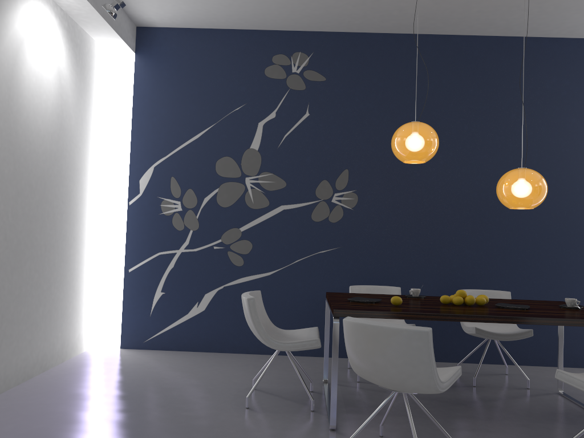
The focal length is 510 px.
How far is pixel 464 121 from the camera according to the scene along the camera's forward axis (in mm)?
5416

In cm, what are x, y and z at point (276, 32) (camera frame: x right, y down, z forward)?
(-17, -203, 551)

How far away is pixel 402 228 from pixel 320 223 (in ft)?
2.87

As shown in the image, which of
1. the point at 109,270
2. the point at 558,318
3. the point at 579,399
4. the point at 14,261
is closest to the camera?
the point at 558,318

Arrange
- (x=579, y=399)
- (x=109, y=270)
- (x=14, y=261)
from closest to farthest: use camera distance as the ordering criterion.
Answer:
(x=14, y=261) < (x=579, y=399) < (x=109, y=270)

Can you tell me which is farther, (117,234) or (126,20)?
(117,234)

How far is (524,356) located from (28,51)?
5.45 meters

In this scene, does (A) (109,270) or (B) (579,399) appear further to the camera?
(A) (109,270)

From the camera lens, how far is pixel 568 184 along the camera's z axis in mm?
5359

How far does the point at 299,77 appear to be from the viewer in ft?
18.0

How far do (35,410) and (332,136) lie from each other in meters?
3.68

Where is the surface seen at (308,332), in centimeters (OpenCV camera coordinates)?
(14, 91, 406)

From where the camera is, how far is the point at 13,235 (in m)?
3.87

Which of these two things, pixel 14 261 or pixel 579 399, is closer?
pixel 14 261

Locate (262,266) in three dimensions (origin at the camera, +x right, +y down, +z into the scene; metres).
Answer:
(-0.32, 0.50, 5.40)

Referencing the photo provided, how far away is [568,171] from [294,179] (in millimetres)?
2912

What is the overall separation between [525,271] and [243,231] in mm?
3009

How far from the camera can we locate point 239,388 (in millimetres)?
4120

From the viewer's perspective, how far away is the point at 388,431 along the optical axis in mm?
3300

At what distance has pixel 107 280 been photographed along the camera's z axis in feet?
18.8

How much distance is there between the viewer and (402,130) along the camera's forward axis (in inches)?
149

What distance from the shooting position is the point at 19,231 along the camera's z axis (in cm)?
394

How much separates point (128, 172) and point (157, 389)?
270 centimetres
